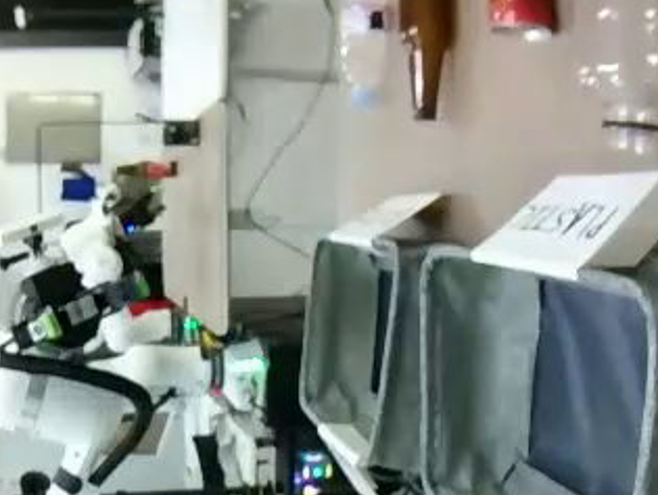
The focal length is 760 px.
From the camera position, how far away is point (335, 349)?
965 mm

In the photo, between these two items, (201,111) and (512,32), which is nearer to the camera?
(512,32)

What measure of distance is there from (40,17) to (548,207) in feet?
17.86

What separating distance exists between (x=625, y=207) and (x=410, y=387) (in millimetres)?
303

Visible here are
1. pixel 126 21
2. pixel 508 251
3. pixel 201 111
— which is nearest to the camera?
pixel 508 251

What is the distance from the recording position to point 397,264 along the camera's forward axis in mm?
693

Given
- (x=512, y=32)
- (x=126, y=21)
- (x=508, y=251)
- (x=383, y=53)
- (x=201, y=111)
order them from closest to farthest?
1. (x=508, y=251)
2. (x=512, y=32)
3. (x=383, y=53)
4. (x=201, y=111)
5. (x=126, y=21)

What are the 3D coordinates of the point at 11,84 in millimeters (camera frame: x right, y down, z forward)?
(-2278, -1258, 5199)

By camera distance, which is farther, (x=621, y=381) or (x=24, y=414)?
(x=24, y=414)

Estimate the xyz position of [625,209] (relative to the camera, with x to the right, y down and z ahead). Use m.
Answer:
(0.182, -0.027, 0.446)

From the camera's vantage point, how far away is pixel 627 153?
531mm

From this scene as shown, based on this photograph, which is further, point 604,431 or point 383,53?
point 383,53

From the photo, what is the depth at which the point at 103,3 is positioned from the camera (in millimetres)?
5317

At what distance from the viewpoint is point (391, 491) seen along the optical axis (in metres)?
0.87

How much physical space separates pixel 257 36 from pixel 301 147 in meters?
0.55

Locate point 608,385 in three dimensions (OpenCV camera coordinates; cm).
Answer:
(21.3, 9.7, 54.4)

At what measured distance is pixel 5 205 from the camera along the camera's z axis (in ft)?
17.09

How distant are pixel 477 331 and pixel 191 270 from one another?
169.2 centimetres

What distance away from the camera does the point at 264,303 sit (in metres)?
2.52

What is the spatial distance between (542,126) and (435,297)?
0.17 meters

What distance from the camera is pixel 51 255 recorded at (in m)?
0.78

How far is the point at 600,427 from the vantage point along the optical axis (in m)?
0.55

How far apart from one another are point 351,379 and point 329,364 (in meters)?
0.04
